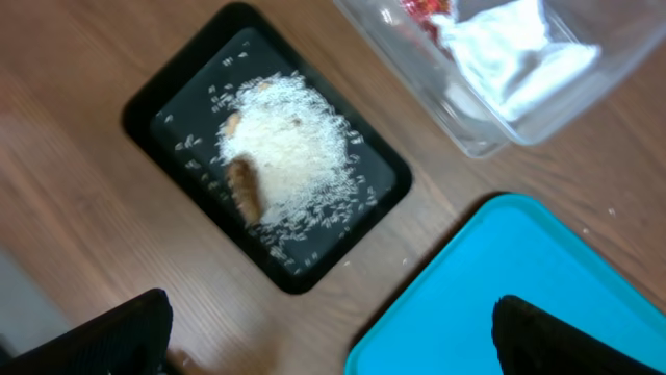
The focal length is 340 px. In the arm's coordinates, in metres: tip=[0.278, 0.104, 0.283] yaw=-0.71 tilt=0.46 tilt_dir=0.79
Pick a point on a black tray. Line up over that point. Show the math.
Black tray: at (172, 119)
Spot straight below the gripper: (325, 218)
Offset right in the picture: about -0.173 m
Offset up in the picture: about 0.111 m
Picture right, in the arm's axes = (cos(yaw), sin(yaw)) = (cos(-0.71), sin(-0.71)) = (0.758, -0.652)
Picture up, in the arm's axes = (-sin(yaw), cos(yaw)) = (0.652, 0.758)
Move = offset right * picture right + offset up * picture up = -0.173 * (0.758, -0.652) + 0.111 * (0.652, 0.758) = (-0.059, 0.197) m
New position = tip + move = (0.278, 0.104) + (-0.059, 0.197) = (0.219, 0.301) m
Length of the move = sqrt((-0.059)^2 + 0.197^2) = 0.206 m
Lined up already (within 0.02 m)? 0.206 >= 0.02, so no
